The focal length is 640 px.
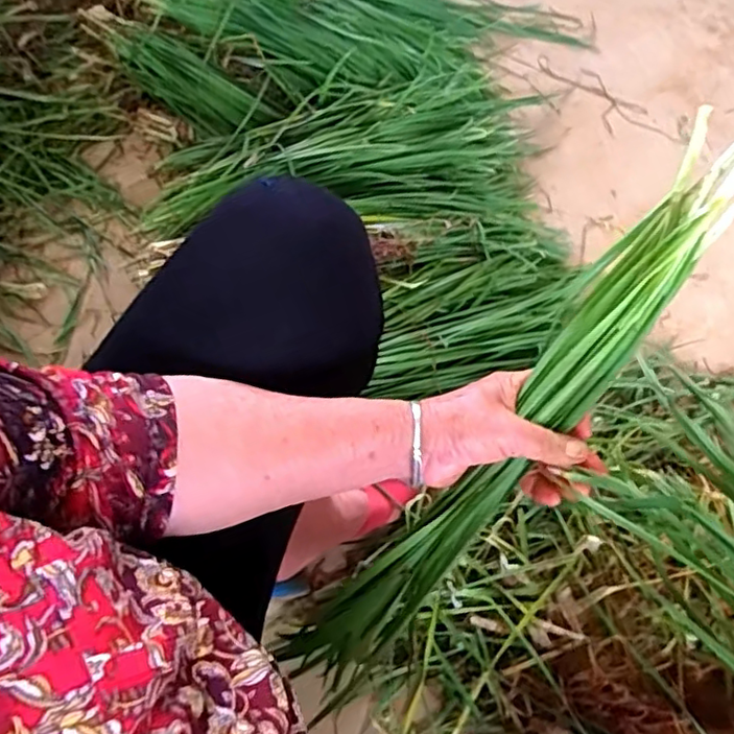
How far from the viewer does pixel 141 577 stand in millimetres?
359

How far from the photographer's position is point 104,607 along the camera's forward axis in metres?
0.297

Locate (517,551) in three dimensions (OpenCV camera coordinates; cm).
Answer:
(17.8, 21.7, 74.9)

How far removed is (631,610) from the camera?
2.258 feet

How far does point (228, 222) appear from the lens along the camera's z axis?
466 millimetres

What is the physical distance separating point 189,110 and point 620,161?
72.3 cm

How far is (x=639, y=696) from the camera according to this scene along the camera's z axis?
0.674 m

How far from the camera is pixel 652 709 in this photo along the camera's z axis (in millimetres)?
673

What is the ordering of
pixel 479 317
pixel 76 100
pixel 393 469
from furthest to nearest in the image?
pixel 76 100 → pixel 479 317 → pixel 393 469

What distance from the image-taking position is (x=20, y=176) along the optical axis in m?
1.058

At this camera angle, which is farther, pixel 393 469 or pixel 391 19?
pixel 391 19

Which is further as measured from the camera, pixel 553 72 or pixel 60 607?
pixel 553 72

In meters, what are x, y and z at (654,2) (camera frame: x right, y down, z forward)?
(0.561, -0.712, 1.207)

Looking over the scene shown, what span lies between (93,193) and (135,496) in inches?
32.33

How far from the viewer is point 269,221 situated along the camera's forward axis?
46.5 cm

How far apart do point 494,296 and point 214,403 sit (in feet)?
1.905

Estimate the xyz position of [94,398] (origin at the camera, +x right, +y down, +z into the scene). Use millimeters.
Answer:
(-154, 18, 377)

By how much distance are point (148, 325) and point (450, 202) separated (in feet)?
2.015

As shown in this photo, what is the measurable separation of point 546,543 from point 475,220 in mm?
462

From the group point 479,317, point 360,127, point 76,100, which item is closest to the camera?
point 479,317

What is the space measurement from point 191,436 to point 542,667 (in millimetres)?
515

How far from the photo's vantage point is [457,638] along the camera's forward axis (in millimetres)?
743

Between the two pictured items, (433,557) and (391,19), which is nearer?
(433,557)
